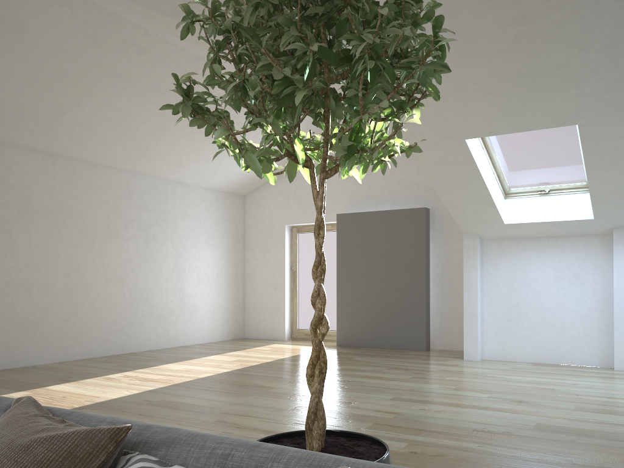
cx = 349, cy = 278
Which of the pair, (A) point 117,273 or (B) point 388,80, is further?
(A) point 117,273

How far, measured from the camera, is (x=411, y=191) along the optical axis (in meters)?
8.89

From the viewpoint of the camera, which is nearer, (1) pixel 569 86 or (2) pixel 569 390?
(1) pixel 569 86

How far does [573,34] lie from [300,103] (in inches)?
138

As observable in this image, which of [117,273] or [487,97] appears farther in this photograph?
[117,273]

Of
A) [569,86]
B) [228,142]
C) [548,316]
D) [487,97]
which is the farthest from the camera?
[548,316]

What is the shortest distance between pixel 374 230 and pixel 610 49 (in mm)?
5114

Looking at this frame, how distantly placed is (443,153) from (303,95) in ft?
15.4

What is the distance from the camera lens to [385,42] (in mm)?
1207

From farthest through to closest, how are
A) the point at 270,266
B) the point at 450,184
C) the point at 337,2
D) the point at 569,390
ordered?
the point at 270,266, the point at 450,184, the point at 569,390, the point at 337,2

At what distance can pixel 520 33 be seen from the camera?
13.4 feet

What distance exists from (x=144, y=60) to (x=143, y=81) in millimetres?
383

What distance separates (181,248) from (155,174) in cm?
129

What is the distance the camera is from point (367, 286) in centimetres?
891

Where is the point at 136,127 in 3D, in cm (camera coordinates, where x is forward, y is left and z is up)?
(723, 284, 202)

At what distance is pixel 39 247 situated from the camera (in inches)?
276

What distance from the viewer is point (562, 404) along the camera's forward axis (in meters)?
4.63

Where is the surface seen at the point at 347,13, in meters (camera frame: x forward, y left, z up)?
(1.21, 0.01, 0.59)

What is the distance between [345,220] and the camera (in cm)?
912

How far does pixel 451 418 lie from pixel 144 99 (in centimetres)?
534

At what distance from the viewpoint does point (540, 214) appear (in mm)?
6727

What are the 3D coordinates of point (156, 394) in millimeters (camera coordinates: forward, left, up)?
(5067, 1809, -1084)

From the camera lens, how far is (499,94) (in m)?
4.75
